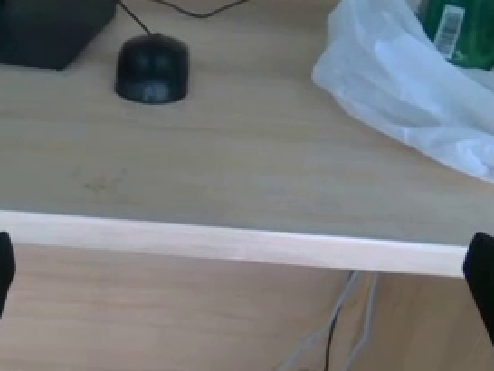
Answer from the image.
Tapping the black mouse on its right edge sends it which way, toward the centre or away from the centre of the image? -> away from the centre
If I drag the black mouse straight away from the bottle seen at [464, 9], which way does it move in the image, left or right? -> left
